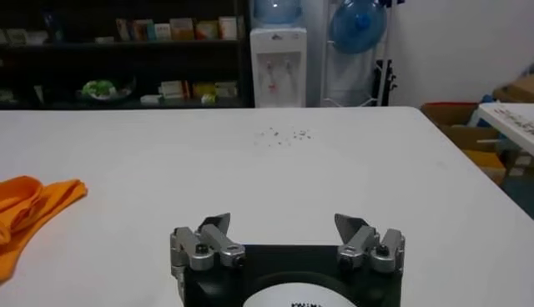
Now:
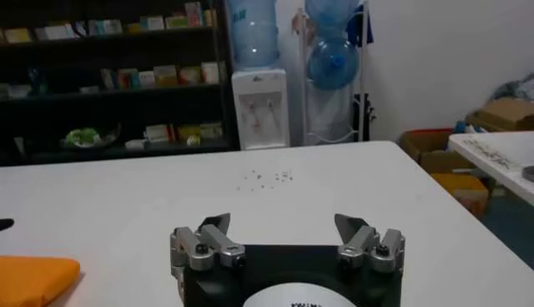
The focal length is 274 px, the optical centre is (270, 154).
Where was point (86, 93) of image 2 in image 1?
[101, 43]
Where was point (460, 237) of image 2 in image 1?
[479, 204]
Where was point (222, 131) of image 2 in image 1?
[237, 91]
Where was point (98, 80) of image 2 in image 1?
[114, 30]
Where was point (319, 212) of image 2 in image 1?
[335, 171]
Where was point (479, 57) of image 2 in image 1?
[521, 25]
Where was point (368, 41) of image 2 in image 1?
[398, 1]
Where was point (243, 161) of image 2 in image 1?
[258, 118]
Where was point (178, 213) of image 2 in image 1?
[194, 163]
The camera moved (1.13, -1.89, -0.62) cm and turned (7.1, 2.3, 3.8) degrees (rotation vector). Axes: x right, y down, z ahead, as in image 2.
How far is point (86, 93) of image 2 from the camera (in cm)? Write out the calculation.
In image 1: (101, 43)
Lens distortion: small
Without the rotation = (101, 43) rotated by (-7.1, -2.3, -3.8) degrees = (87, 90)
Shift in y = 90 - 93 = -3 px, too small to triangulate
Depth ≈ 172.3 cm
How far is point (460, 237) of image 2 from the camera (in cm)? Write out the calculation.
In image 1: (479, 204)
Lens distortion: small
Without the rotation = (479, 204) rotated by (-7.1, -2.3, -3.8) degrees = (471, 224)
Shift in y = 224 - 237 = -13 px
Pixels from centre = 224 - 154 = 70 px
Depth = (focal length * move down - pixels from centre * move ahead) / shift = (274 * (-1.89) - 70 * (-0.62)) / (-13) = (-517.86 - (-43.4)) / (-13) = -474.46 / (-13) = 36.5 cm
